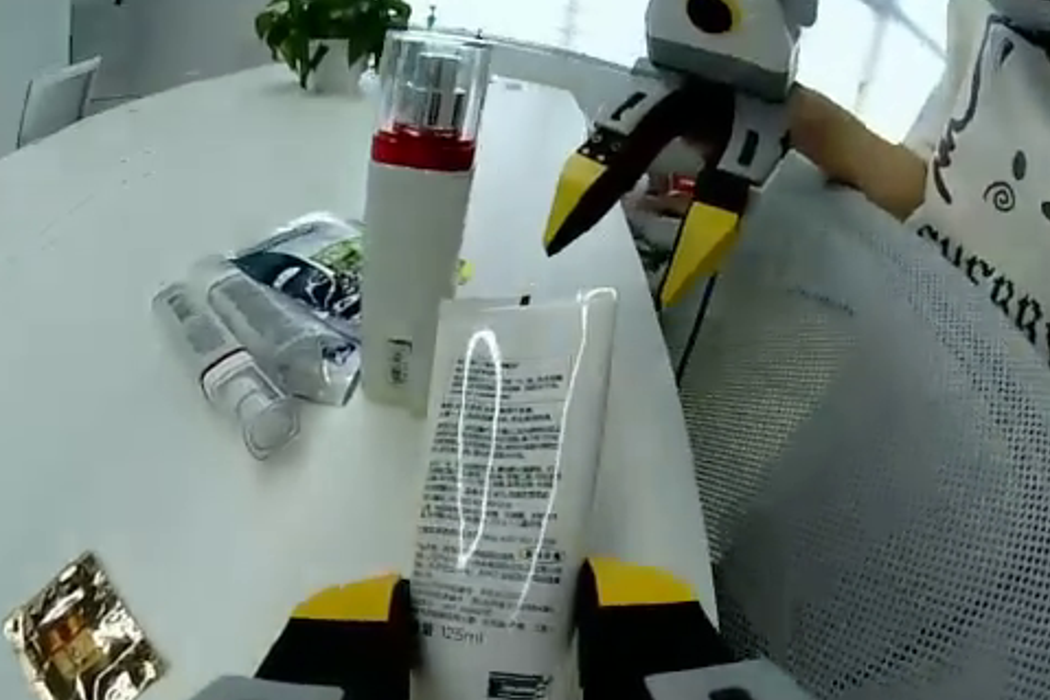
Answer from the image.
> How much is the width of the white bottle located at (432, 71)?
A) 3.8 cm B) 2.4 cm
A)
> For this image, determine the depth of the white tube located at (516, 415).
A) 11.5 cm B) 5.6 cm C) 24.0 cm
A)
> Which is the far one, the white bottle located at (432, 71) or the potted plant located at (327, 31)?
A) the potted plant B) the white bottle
A)
